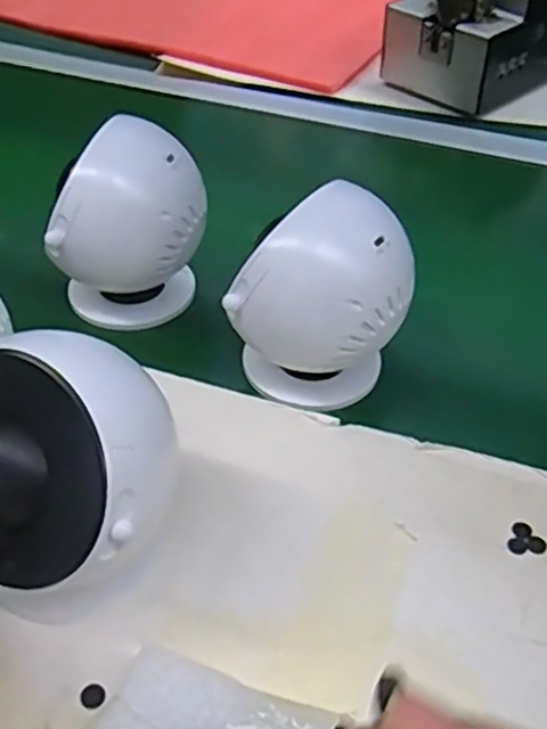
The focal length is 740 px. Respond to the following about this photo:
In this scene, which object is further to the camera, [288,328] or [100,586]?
[288,328]

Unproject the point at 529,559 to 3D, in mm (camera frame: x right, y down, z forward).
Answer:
(127, 97, 368)

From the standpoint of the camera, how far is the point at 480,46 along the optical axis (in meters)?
0.69

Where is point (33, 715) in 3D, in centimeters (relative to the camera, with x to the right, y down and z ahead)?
(-10.1, 14.8, 31.2)

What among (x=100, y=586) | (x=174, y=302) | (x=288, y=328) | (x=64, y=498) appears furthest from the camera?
(x=174, y=302)

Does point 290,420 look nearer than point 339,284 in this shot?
No

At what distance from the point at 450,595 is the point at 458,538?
1.28 inches

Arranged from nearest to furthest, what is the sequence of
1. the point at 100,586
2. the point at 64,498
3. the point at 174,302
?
the point at 64,498 → the point at 100,586 → the point at 174,302

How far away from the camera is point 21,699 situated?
31.5 centimetres

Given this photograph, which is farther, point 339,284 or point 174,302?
point 174,302

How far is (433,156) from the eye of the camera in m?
0.81

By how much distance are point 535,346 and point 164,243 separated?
3.239ft

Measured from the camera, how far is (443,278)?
128.9 cm

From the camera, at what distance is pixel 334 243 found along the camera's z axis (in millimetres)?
380

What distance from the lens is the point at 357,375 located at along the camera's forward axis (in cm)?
46.2

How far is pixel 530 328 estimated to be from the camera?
128.4 cm

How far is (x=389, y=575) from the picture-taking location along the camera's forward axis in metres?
0.36

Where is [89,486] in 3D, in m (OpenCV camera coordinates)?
(-0.071, 0.047, 0.287)

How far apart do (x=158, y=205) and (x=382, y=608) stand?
0.844 feet

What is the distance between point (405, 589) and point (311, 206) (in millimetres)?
197

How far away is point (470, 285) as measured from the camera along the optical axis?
1.29 m

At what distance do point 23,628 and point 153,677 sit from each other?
82 millimetres

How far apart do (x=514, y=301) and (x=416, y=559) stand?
99.8 centimetres
